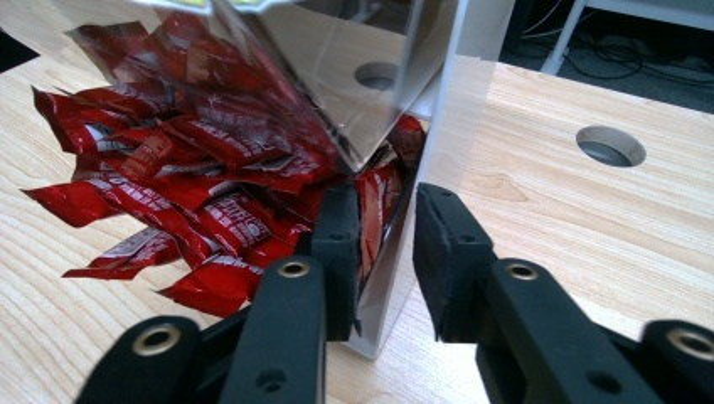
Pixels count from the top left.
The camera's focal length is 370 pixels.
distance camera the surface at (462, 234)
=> 7.8 cm or so.
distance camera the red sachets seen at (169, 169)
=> 11.0 cm or so.
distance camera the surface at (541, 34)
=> 160.1 cm or so.
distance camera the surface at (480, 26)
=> 11.2 cm or so.
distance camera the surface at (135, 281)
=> 21.6 cm or so.
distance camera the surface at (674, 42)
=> 158.7 cm or so.
